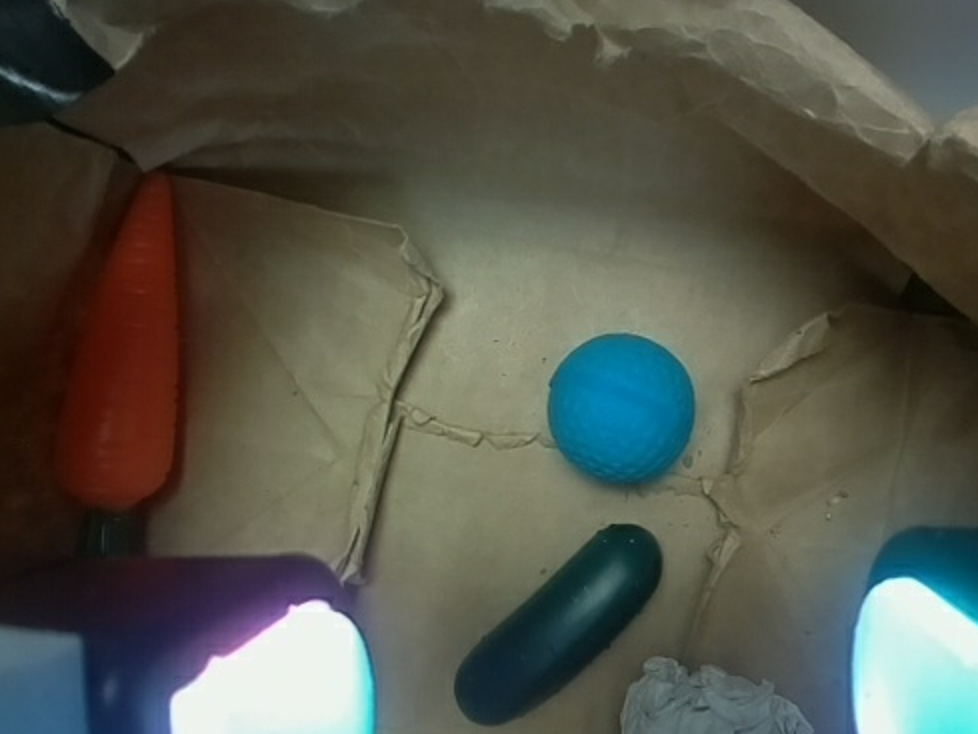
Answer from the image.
est. length of the dark teal capsule @ x=563, y=623 (cm) = 7.6
3D dist the blue ball @ x=621, y=407 to the orange carrot @ x=125, y=355 (cm) = 14.3
the dark teal capsule @ x=563, y=623 span across (cm) = 2.5
measured depth of the orange carrot @ x=125, y=355 (cm) = 18.4
